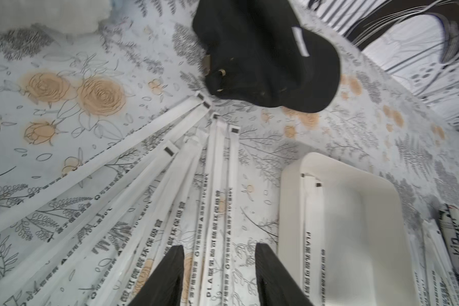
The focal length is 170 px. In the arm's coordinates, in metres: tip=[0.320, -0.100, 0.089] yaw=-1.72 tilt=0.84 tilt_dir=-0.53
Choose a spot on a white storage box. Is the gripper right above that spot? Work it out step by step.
White storage box: pixel (369, 271)
Spot straight below the gripper: (185, 234)
Gap right in the picture: about 0.257 m
Gap up in the picture: about -0.056 m
Picture right, in the arm's axes = (cos(yaw), sin(yaw)) = (cos(-1.72), sin(-1.72)) = (-0.149, -0.989)
Picture up, in the arm's axes = (-sin(yaw), cos(yaw)) = (0.989, -0.149)
Move = gap right * picture right + gap up * picture up = 0.257 * (-0.149, -0.989) + (-0.056) * (0.989, -0.149) = (-0.094, -0.246) m
New position = tip + move = (0.320, -0.100) + (-0.094, -0.246) = (0.226, -0.346) m
Distance to move = sqrt((-0.094)^2 + (-0.246)^2) = 0.263 m
Lined up (within 0.02 m)? 0.263 >= 0.02, so no
